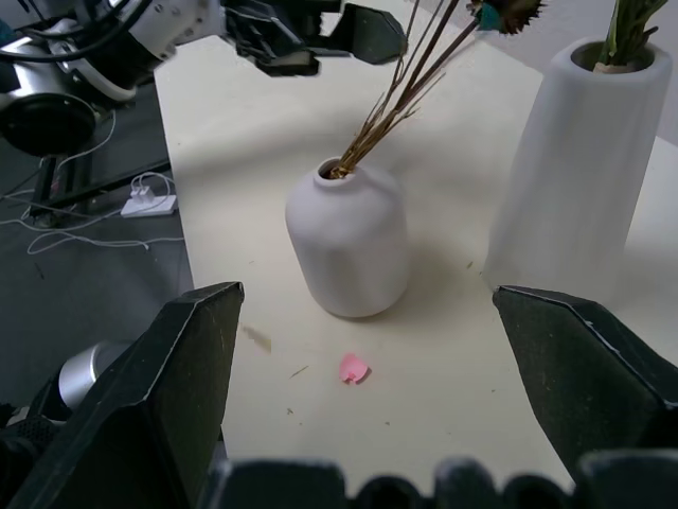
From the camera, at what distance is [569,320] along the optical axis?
2.92 inches

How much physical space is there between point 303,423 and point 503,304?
17.5 cm

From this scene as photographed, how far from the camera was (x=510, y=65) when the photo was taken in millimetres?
465

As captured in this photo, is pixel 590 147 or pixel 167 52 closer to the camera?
pixel 590 147

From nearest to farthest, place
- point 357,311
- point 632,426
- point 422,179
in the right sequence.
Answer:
1. point 632,426
2. point 357,311
3. point 422,179

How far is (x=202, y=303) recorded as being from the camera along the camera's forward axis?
79mm

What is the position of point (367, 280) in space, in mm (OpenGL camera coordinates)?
(20, -16, -250)

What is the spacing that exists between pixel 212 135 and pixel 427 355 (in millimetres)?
349

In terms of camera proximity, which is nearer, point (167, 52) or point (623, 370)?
point (623, 370)

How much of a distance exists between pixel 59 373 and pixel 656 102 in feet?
1.68

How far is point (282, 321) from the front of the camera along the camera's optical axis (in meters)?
0.29

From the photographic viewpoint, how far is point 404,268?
0.27 m

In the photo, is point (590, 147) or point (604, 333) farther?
point (590, 147)

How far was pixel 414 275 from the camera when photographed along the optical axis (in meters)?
0.30

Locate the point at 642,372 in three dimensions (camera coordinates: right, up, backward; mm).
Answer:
(46, -18, -61)

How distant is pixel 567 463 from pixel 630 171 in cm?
16.5

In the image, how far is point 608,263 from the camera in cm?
22.8

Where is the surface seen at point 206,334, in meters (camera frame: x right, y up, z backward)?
(-0.024, -0.015, -0.078)

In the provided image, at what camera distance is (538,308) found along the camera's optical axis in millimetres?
85

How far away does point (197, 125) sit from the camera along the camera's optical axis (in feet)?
1.61

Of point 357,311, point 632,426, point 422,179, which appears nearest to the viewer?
point 632,426

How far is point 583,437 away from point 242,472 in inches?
2.31

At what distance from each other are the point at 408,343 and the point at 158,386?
22.4 cm
